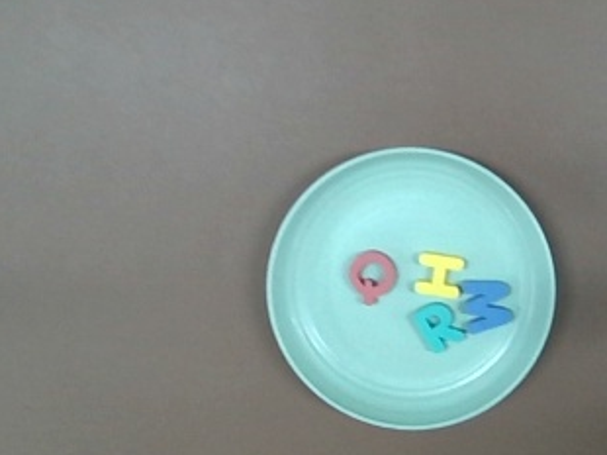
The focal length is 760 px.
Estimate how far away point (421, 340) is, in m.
0.551
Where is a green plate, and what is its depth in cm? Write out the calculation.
Position in the image: (408, 355)
Edges: (267, 288), (555, 288)
Size in the image = 555 - 267 = 288 px
Physical size ≈ 20.0 cm
Depth = focal length * physical size / size in the image = 760 * 20.0 / 288 = 52.8 cm
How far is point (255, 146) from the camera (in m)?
0.543
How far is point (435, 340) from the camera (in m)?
0.547
